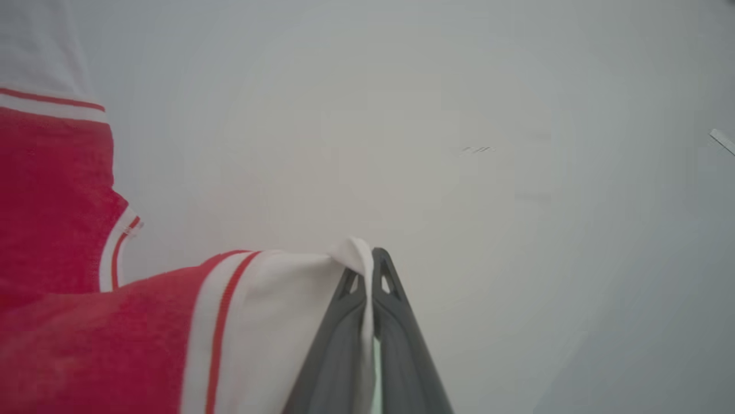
Input: What's the range from the camera to the spot at pixel (504, 19)?
Output: 36.2 centimetres
Input: What's the range from the camera to the spot at pixel (592, 124)?
Output: 35.6 centimetres
Input: What's the range from the camera to the spot at pixel (635, 77)?
Output: 35.1 centimetres
